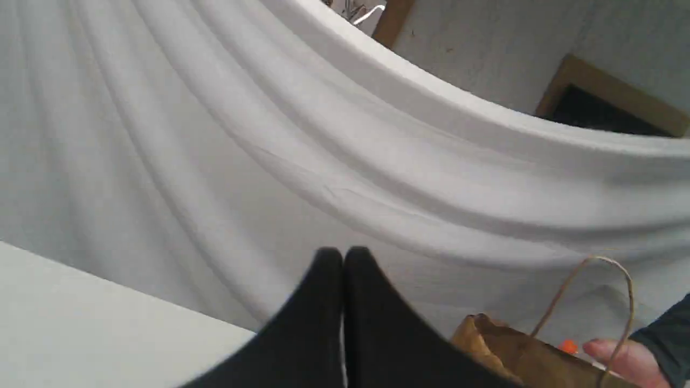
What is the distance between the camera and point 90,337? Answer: About 58.9 cm from the camera.
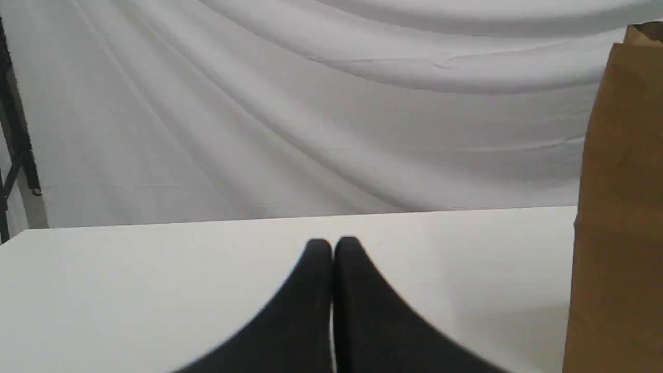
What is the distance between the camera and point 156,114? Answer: About 115.0 cm from the camera.
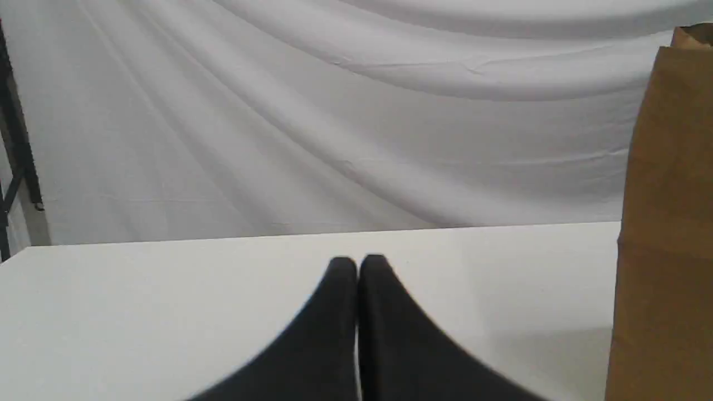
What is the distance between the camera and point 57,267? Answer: About 67.6 cm from the camera.
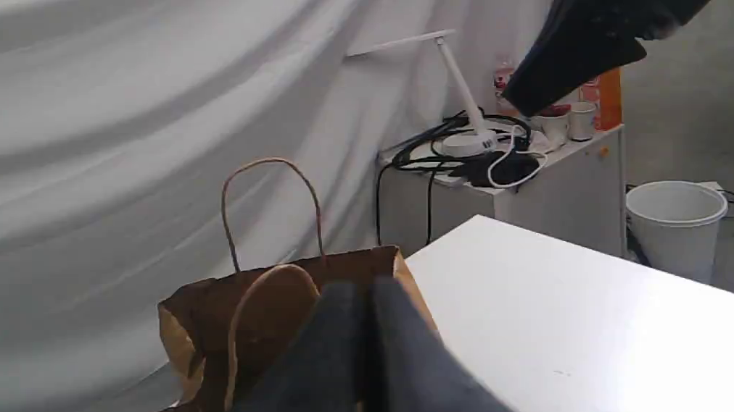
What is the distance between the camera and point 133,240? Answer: About 126.6 cm from the camera.
